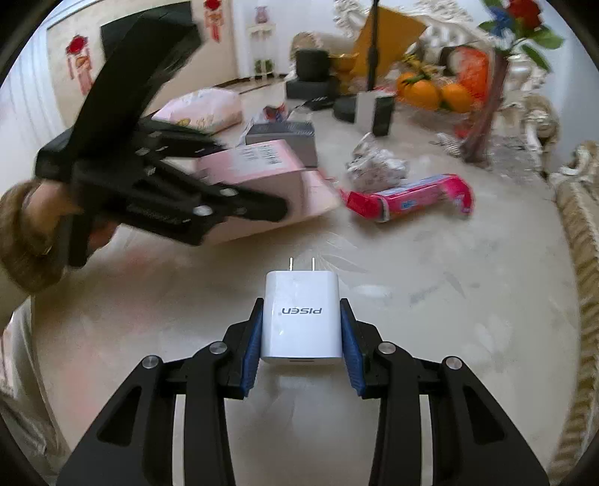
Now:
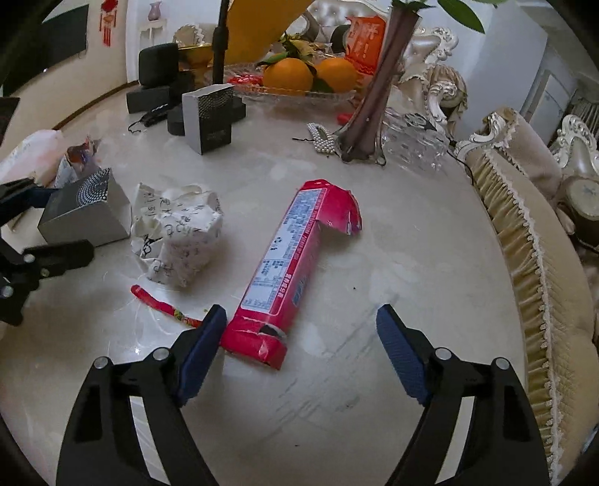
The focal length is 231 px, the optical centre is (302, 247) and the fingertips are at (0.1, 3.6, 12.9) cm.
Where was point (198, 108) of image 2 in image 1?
[375, 106]
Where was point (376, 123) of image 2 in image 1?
[485, 139]
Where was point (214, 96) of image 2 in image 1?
[385, 99]
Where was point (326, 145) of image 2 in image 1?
[453, 149]
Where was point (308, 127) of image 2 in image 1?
[438, 134]
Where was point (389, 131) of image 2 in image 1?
[493, 147]
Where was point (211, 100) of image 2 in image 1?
[383, 101]
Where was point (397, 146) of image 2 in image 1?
[498, 159]
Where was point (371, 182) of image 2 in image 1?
[481, 181]
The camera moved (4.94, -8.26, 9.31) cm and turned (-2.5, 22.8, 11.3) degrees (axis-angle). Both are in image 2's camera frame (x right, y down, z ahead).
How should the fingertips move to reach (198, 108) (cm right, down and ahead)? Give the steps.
In image 1: (375, 106)
Lens distortion: too large to triangulate
Depth by eye ≈ 17.4 cm
Right of the camera ≈ -9.9 cm
Down from the camera ≈ -13.2 cm
From the fingertips = (right, down, depth) − fingertips = (-9.9, -13.2, 17.4) − (0.1, 3.6, 12.9) = (-10.0, -16.8, 4.5) cm
Between the fingers? no
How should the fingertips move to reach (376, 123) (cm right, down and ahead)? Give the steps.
In image 1: (485, 139)
Lens distortion: too large to triangulate
Depth by eye ≈ 23.2 cm
Right of the camera ≈ 8.7 cm
Down from the camera ≈ -14.5 cm
From the fingertips = (right, down, depth) − fingertips = (8.7, -14.5, 23.2) − (0.1, 3.6, 12.9) = (8.6, -18.1, 10.3) cm
Between the fingers? no
